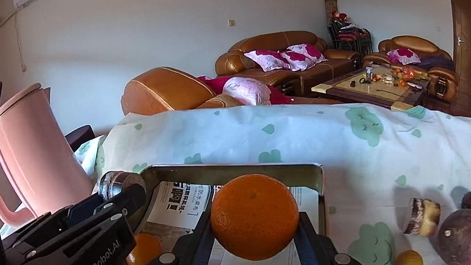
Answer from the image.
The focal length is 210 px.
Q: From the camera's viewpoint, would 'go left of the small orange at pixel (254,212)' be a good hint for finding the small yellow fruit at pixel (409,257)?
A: No.
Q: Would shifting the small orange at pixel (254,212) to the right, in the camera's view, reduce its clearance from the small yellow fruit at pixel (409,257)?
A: Yes.
